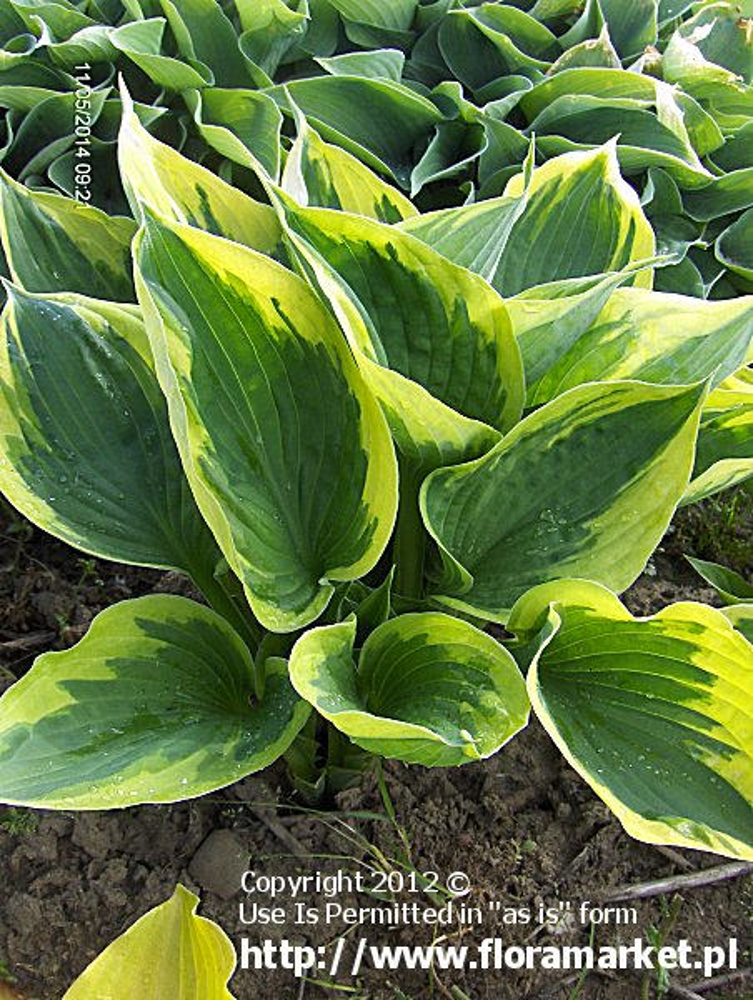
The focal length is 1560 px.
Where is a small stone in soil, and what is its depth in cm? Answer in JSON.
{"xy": [220, 864], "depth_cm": 88.6}
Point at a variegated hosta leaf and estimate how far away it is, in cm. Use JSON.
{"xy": [267, 420], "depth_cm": 75.0}
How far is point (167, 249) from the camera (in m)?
0.699
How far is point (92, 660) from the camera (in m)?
0.770
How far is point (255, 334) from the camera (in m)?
0.732
